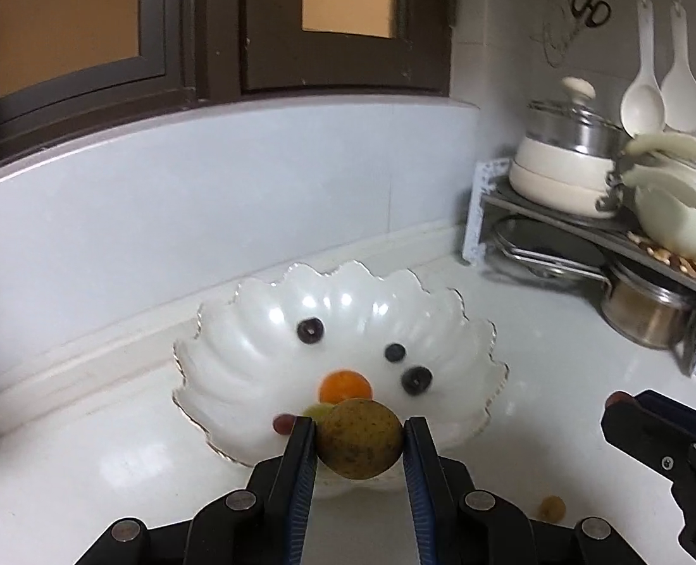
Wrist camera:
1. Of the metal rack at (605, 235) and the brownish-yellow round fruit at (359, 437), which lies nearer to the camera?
brownish-yellow round fruit
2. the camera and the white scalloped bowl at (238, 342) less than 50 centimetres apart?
yep
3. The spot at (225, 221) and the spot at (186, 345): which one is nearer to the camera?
spot at (186, 345)
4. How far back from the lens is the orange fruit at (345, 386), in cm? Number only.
31
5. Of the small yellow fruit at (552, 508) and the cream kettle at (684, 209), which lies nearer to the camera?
small yellow fruit
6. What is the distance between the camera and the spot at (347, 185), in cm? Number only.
48
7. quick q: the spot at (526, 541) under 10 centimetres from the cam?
yep
